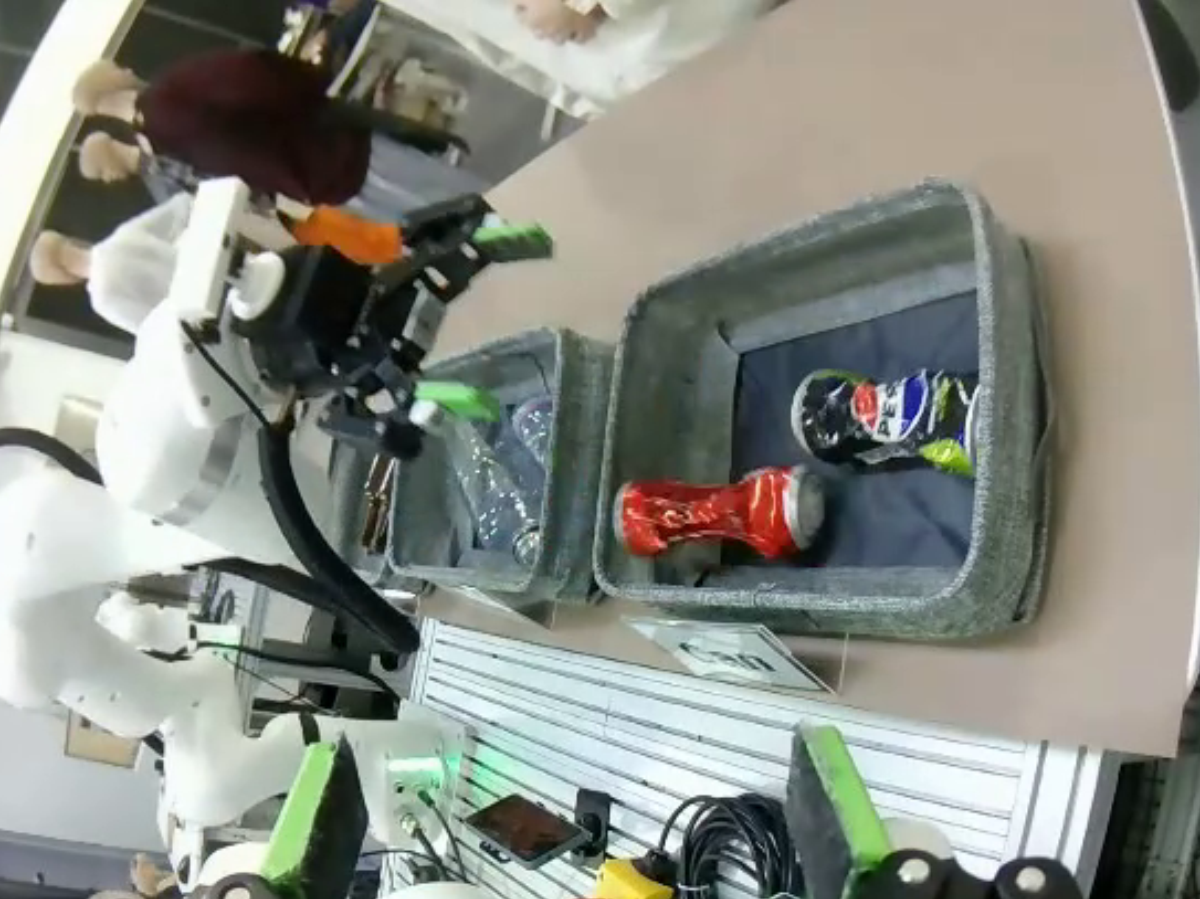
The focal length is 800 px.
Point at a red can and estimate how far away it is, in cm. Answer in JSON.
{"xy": [770, 511], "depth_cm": 46.4}
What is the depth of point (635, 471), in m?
0.574
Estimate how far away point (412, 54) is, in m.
3.346
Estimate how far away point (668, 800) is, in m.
0.749
